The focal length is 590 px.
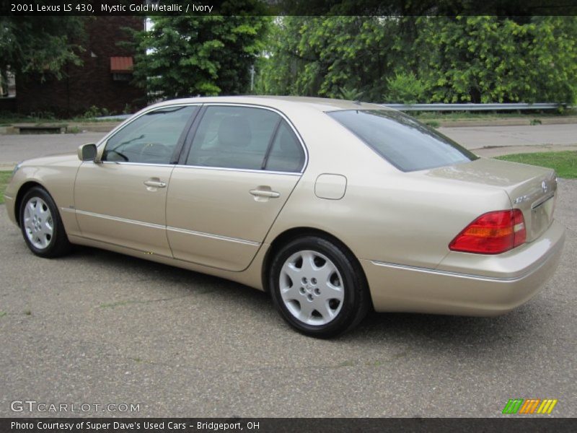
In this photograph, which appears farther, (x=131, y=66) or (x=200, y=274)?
(x=131, y=66)

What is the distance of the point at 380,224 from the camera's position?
3.43 meters

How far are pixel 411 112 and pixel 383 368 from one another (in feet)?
69.2

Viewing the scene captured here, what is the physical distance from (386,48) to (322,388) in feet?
86.9

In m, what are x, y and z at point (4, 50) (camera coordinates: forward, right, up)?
(18.44, -8.81, 5.14)

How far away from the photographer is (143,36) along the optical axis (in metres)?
23.8

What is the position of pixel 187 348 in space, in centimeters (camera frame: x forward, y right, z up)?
(362, -62, -81)

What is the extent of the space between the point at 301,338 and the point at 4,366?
174 centimetres

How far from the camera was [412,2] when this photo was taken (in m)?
26.4

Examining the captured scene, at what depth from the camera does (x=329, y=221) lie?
141 inches

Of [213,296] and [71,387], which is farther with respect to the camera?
[213,296]

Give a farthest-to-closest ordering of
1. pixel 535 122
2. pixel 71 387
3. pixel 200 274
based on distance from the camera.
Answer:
pixel 535 122 > pixel 200 274 > pixel 71 387

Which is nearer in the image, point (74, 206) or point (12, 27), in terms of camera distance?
point (74, 206)

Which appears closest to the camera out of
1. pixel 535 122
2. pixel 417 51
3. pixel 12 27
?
pixel 12 27

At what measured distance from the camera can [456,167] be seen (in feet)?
12.7

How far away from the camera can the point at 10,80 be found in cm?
2427

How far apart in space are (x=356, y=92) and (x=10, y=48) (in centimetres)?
1569

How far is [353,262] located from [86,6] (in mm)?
20326

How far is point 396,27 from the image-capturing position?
27.3m

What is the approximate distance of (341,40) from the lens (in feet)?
92.5

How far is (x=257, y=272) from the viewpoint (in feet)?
13.2

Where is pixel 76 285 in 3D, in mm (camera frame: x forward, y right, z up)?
(4715, -1680, -547)

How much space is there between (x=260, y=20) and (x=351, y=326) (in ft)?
70.1
